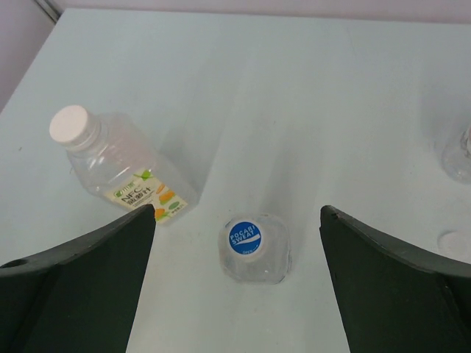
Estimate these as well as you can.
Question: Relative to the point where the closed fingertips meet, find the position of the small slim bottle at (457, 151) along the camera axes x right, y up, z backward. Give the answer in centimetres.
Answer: 30.5, 5.5, -24.5

